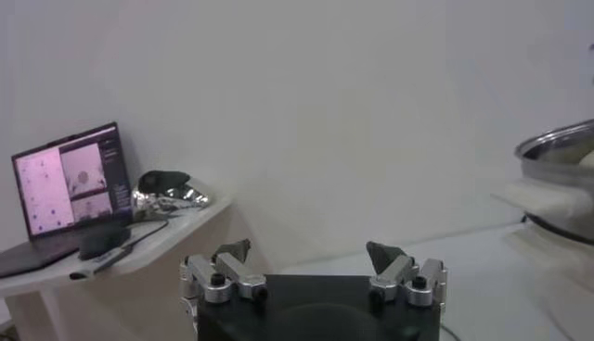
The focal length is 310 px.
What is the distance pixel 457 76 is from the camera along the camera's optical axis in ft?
2.038

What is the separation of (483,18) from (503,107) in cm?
17.8

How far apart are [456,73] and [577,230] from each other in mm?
436

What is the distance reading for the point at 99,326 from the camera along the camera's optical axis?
3.032ft

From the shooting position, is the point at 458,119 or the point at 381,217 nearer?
the point at 458,119

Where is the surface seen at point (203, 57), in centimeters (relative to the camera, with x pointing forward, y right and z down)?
(71.8, -22.4, -26.9)

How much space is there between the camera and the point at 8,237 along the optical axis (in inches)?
37.01

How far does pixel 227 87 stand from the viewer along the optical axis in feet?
2.360

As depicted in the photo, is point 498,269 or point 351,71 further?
point 351,71

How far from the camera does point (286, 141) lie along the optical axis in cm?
71.5

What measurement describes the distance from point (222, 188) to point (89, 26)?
52.7cm

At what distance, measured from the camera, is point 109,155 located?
2.571 feet

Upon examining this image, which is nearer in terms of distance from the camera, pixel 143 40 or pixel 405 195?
pixel 405 195

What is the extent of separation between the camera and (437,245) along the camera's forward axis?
648 millimetres

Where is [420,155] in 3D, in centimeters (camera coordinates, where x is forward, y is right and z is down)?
(66.2, 26.6, -3.6)

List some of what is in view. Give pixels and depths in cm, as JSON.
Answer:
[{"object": "laptop", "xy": [71, 175], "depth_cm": 81.6}]

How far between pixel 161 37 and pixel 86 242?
49.4cm

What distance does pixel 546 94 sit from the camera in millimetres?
594
